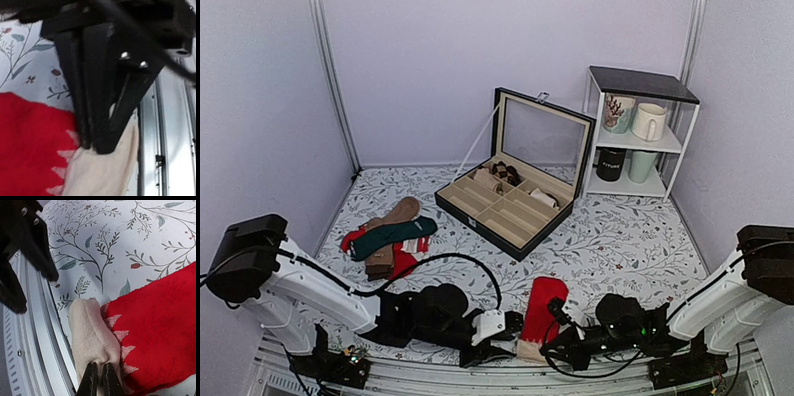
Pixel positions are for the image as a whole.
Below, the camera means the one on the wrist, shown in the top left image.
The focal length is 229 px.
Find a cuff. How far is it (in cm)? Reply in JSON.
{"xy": [96, 184], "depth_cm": 14.4}
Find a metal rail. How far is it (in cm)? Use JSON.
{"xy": [194, 164], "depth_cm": 16.6}
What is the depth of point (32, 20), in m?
0.103
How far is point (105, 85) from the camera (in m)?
0.127
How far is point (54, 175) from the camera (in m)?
0.155
